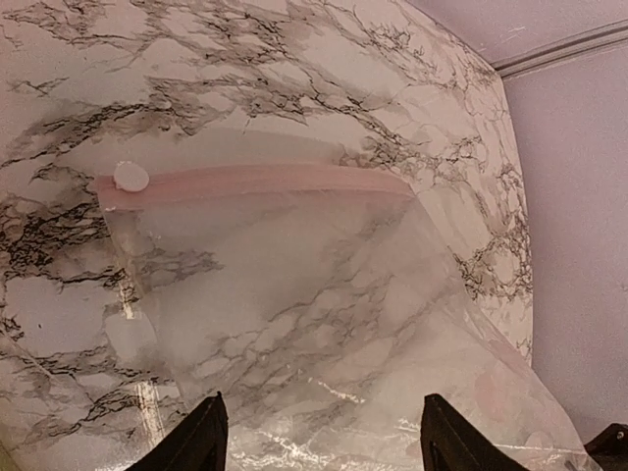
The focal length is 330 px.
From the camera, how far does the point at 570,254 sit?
489 millimetres

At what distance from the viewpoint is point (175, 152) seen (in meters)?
0.175

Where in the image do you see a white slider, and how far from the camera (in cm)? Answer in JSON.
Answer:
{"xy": [130, 177], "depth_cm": 15.9}

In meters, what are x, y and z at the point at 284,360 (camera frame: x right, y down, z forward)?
(-0.024, 0.078, 0.208)

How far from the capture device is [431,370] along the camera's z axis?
303 millimetres

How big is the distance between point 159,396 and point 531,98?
0.724m

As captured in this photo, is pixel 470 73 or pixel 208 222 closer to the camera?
pixel 208 222

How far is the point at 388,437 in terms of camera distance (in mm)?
263

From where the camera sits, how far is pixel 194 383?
17.1 cm

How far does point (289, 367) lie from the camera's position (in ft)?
0.690

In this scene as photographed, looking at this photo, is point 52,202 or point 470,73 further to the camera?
point 470,73

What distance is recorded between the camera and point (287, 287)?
215 millimetres

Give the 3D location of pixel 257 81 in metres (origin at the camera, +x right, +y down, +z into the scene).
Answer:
(-0.044, -0.112, 0.211)

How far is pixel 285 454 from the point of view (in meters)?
0.200

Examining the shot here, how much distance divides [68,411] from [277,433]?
0.134 m

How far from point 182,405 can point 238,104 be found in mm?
191

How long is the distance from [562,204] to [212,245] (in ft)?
1.969

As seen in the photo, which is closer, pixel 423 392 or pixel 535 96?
pixel 423 392
